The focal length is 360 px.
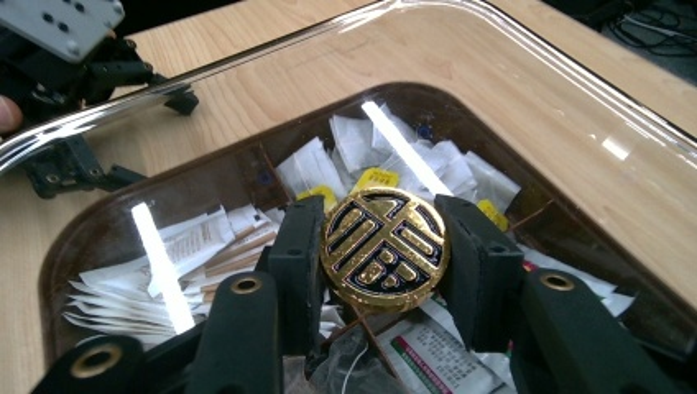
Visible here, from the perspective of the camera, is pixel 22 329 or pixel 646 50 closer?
pixel 22 329

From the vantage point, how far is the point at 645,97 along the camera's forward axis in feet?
1.06

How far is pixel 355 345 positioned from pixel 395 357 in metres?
0.04

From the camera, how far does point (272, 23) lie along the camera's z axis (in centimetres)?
40.2

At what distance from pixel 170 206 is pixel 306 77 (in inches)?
7.47

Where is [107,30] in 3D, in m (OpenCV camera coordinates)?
(-0.151, -0.105, 0.223)

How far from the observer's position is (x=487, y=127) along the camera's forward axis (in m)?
0.22

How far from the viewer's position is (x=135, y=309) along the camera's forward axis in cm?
17.8

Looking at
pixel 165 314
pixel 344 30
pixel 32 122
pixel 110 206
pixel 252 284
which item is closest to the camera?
pixel 252 284

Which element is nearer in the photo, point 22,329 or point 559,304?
point 559,304

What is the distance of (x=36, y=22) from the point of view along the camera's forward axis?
196 millimetres

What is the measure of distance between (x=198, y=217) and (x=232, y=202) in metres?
0.02

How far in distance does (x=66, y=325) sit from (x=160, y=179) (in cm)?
8.4

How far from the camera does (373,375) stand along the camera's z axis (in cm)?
15.0

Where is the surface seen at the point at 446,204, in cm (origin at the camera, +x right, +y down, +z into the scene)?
(2.6, 0.2, 9.4)

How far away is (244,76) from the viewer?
0.35m

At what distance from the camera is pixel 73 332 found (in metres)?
0.17

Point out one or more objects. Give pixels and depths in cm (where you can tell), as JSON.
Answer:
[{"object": "clear-rimmed tray", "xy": [526, 50]}, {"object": "gold coin", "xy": [383, 248], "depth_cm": 8.8}]
